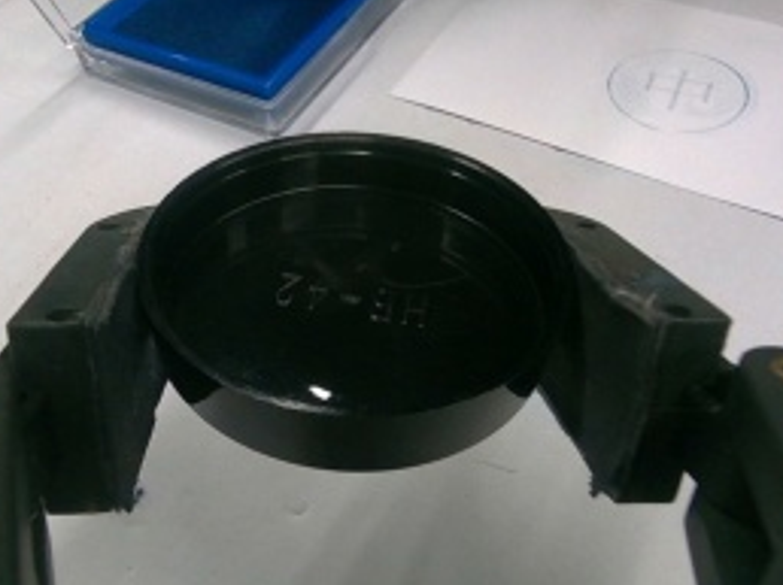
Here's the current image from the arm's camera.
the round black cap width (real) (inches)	2.3
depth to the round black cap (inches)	4.0
